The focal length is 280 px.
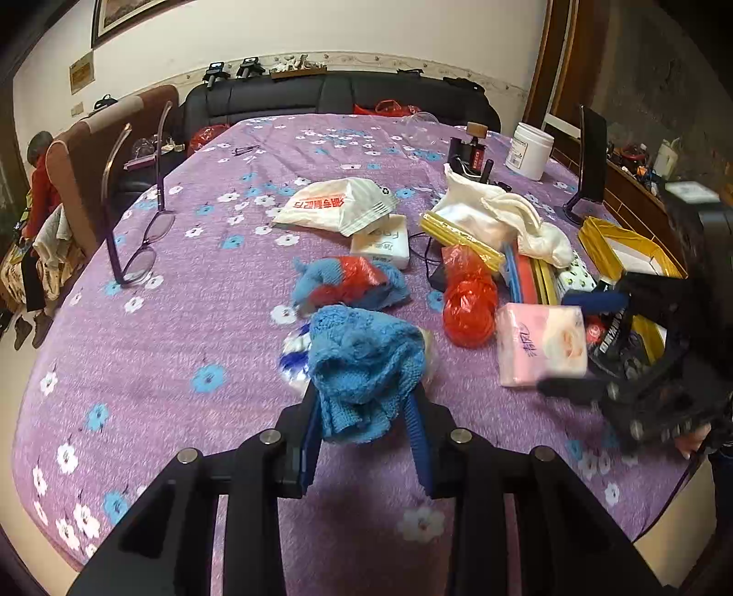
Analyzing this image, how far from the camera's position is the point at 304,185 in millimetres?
320

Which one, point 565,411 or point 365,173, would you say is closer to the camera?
point 565,411

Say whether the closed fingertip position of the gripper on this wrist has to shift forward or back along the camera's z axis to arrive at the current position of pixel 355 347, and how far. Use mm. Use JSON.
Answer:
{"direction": "back", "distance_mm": 35}

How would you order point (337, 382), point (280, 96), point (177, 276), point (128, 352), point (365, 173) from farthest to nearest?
point (280, 96) > point (365, 173) > point (177, 276) > point (128, 352) > point (337, 382)

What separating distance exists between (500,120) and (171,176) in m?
1.979

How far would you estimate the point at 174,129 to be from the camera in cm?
110.3

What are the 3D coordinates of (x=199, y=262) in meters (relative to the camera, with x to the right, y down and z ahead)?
(-0.152, -0.042, 0.223)

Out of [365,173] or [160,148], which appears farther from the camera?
[365,173]

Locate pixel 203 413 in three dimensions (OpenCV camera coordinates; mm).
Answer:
(-96, 62, 139)

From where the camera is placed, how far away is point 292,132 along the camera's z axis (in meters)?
0.497

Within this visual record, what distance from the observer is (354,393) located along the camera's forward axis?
9.1 cm

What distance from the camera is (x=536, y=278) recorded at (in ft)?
0.715

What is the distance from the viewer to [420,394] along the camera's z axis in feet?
0.328

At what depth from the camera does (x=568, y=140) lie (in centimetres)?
95.6

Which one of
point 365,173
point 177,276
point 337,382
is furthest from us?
point 365,173

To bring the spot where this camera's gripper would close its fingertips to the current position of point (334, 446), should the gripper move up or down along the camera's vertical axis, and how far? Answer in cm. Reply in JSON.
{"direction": "down", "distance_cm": 4.0}

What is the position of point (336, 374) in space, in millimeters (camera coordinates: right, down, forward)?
(-10, 22, 94)

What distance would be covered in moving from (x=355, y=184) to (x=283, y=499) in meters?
0.228

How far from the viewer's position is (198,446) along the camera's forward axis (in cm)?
12.5

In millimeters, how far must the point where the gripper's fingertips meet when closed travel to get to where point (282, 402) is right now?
56

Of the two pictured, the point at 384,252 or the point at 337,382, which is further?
the point at 384,252

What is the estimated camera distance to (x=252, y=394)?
153 millimetres

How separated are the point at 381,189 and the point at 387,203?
0.014 meters

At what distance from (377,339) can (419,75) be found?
179.9cm

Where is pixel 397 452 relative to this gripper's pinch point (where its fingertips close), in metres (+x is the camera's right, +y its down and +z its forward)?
(0.018, 0.044, 0.009)

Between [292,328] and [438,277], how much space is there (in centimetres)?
12.0

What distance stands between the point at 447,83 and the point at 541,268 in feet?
5.504
